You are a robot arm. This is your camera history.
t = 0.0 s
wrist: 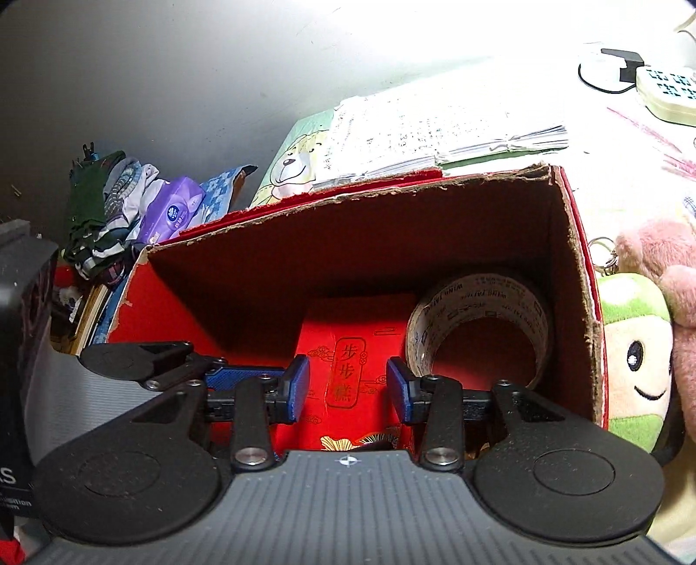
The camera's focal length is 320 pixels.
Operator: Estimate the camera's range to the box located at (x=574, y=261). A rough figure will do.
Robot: 9 cm
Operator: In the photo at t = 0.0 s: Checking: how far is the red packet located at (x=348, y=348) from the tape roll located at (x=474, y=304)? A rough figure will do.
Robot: 9 cm
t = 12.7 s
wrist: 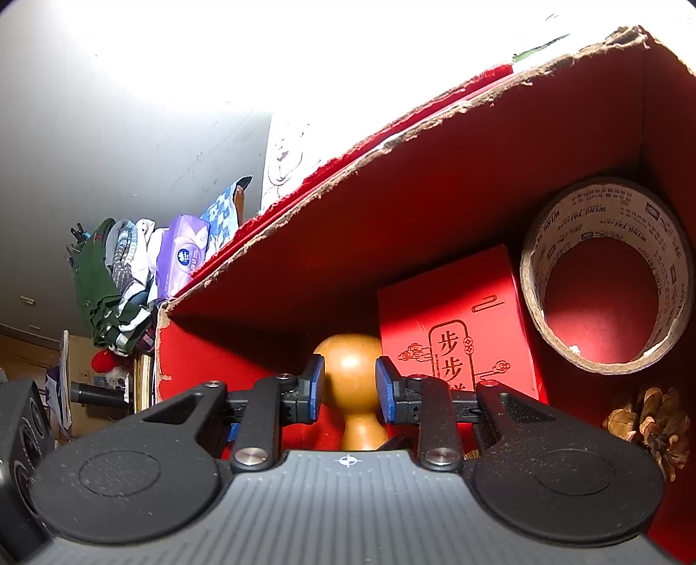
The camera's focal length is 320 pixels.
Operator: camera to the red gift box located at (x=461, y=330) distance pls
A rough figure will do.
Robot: 15 cm
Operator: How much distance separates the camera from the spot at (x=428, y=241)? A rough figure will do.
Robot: 15 cm
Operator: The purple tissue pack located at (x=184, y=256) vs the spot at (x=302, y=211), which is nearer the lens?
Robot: the spot at (x=302, y=211)
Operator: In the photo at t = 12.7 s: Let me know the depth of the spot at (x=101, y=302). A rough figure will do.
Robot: 47 cm
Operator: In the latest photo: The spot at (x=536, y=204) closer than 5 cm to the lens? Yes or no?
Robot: no
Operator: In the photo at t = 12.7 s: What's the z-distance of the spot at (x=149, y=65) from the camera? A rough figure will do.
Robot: 34 cm
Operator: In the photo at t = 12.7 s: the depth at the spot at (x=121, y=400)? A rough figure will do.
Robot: 69 cm
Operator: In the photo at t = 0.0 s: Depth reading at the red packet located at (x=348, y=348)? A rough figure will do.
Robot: 20 cm
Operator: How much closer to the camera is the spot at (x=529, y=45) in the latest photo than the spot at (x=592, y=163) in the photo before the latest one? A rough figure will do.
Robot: 4 cm
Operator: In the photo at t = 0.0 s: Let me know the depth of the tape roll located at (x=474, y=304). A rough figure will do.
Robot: 20 cm
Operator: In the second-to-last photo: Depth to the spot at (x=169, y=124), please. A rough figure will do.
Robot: 57 cm
